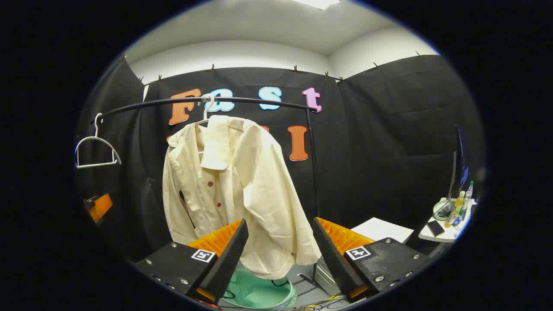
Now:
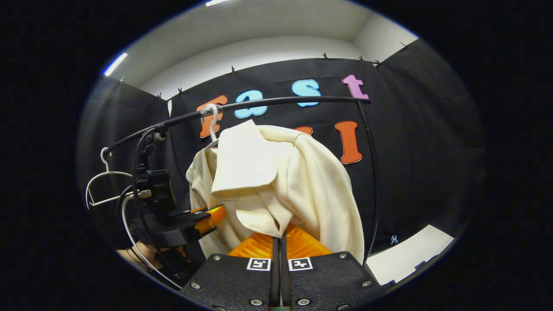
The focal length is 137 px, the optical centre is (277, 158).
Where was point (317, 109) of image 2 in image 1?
[276, 113]
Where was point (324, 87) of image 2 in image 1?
[285, 95]
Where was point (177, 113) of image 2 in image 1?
[153, 98]
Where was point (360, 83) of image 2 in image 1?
[317, 95]
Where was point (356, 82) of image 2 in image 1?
[314, 94]
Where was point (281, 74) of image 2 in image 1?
[253, 78]
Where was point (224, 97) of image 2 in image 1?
[199, 91]
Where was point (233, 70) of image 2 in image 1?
[213, 67]
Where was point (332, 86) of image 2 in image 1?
[292, 95]
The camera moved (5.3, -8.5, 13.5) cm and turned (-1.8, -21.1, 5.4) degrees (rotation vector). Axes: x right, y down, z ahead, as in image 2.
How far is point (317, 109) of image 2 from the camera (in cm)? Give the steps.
Same point in image 1: (276, 113)
Lens distortion: too large to triangulate
Estimated depth ≈ 84.0 cm
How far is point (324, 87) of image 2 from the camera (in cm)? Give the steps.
Same point in image 1: (285, 95)
Lens distortion: too large to triangulate
Estimated depth ≈ 82.8 cm
